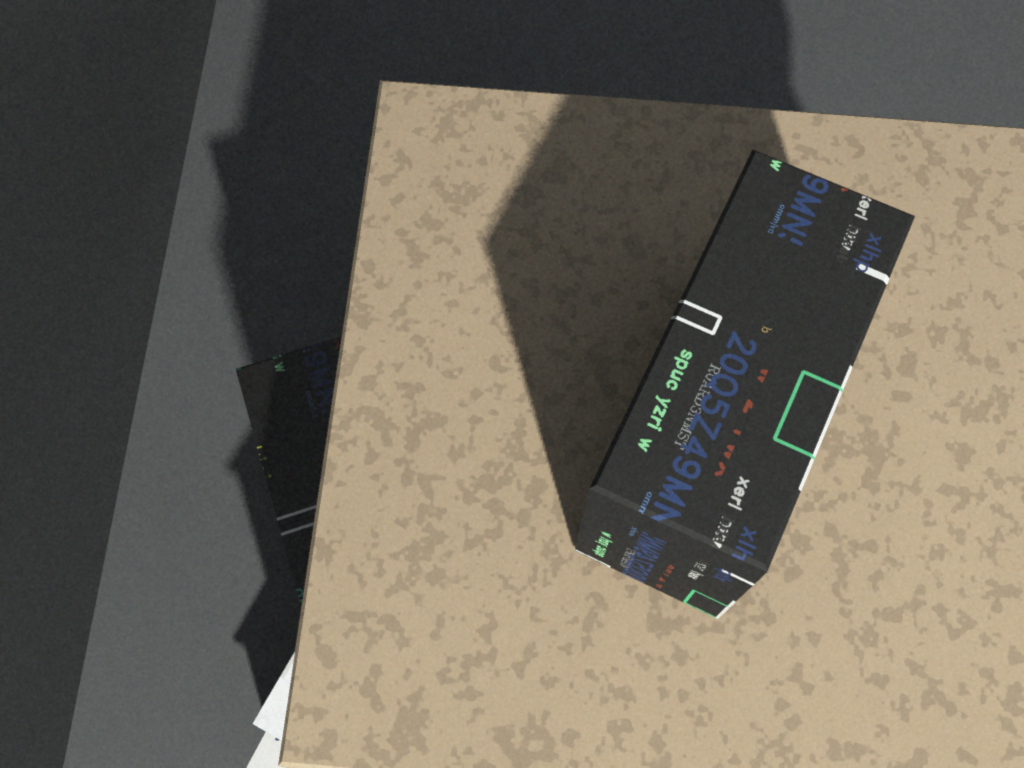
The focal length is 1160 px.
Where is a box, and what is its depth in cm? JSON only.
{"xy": [742, 386], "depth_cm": 18.3}
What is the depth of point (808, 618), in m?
0.217
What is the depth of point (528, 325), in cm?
23.7
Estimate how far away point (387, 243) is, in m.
0.244
